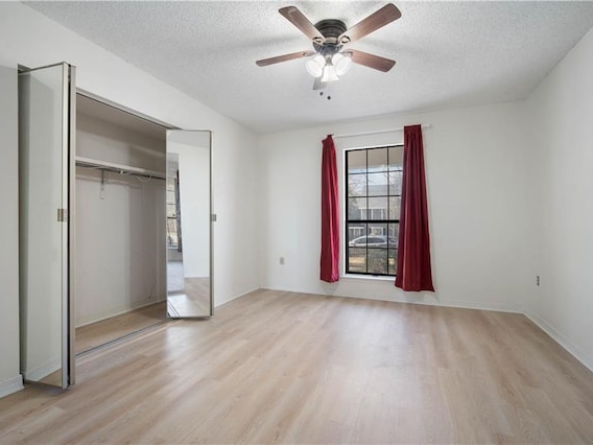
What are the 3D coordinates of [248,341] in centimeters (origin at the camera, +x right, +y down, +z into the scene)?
(-46, 115, 296)

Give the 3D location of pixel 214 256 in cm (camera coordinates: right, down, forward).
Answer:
(-111, 46, 411)

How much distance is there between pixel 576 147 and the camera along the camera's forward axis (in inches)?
108

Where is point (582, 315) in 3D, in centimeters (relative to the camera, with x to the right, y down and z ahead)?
(237, 78, 268)

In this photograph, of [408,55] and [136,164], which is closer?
[408,55]

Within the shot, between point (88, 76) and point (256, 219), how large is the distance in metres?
3.19

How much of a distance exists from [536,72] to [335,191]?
2579 millimetres

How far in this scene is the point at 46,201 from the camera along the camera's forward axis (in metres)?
2.04

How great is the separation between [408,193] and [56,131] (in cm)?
390

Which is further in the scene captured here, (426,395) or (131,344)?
(131,344)

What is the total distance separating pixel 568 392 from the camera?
2.14 m

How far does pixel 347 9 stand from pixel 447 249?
10.7ft

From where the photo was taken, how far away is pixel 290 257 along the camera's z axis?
16.8 ft

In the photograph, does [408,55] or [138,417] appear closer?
[138,417]

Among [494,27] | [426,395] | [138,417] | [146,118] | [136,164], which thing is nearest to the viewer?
[138,417]

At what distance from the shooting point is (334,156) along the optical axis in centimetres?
474

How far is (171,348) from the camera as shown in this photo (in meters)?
2.75

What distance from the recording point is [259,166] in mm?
5326

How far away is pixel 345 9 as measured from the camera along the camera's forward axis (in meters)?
2.21

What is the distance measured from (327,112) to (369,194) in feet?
4.60

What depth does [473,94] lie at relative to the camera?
148 inches

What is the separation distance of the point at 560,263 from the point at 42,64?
15.9ft

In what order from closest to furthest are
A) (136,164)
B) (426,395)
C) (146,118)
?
(426,395) → (146,118) → (136,164)
